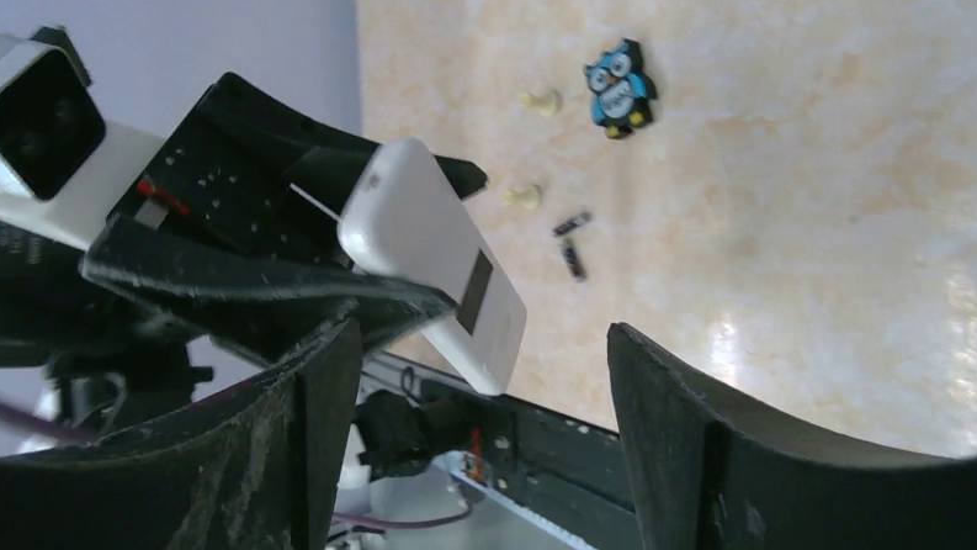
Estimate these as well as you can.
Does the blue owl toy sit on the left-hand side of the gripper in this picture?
No.
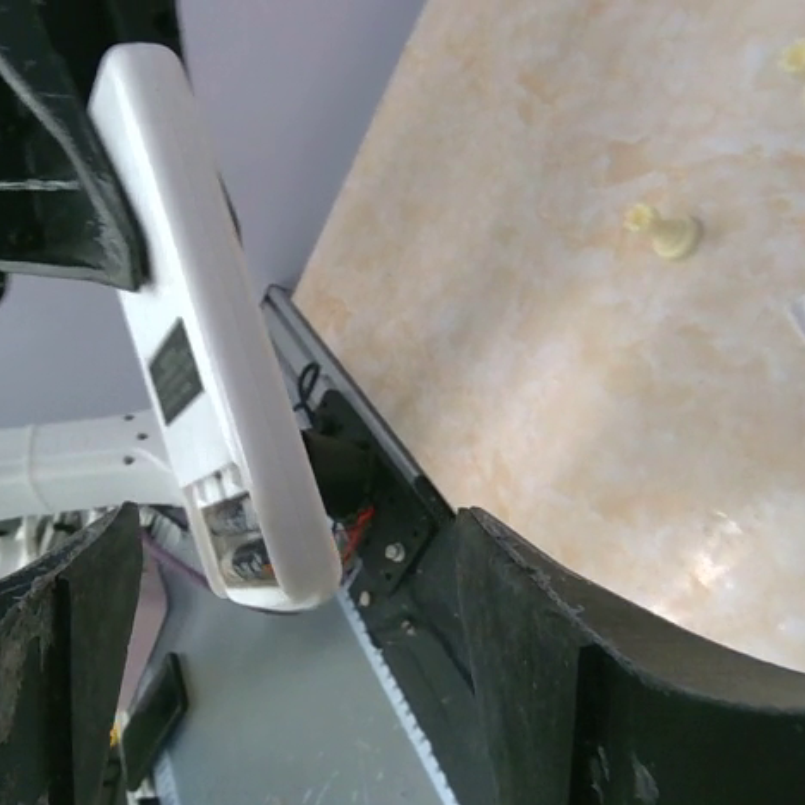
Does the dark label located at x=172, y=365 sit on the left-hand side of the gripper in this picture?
Yes.
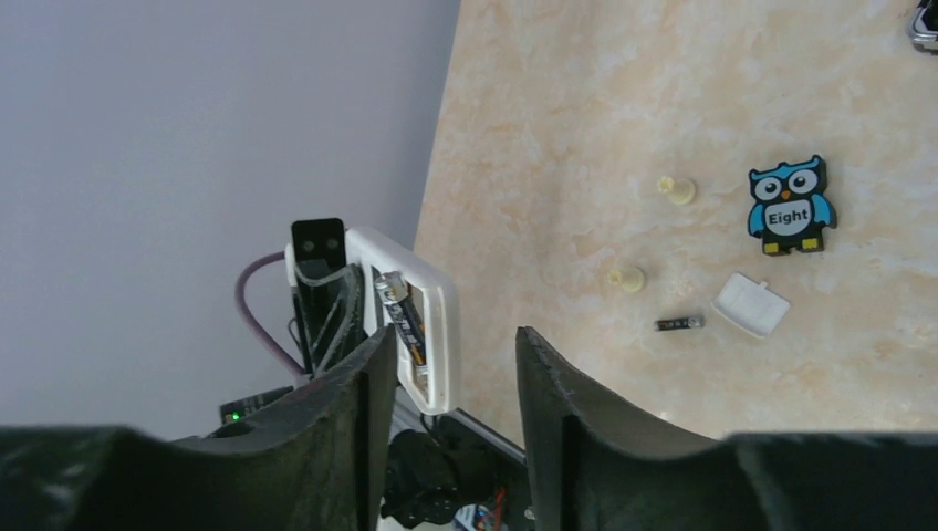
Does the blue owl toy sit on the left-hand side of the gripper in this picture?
No.
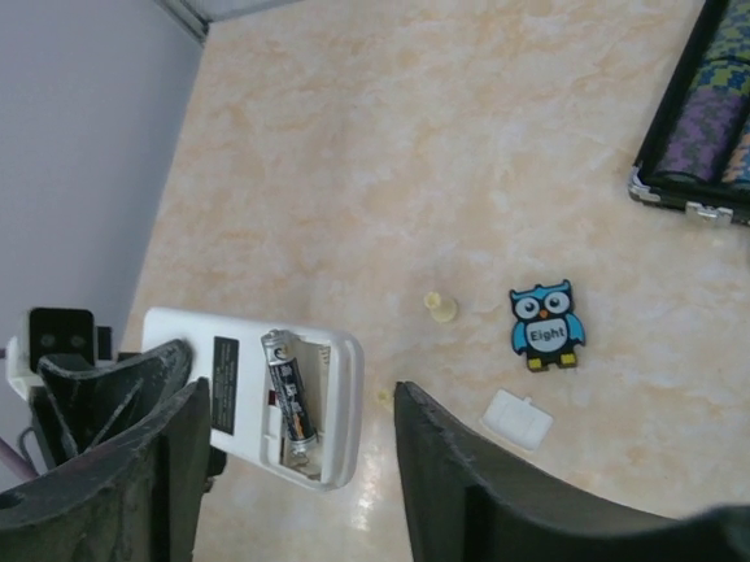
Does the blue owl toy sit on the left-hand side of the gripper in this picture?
No.
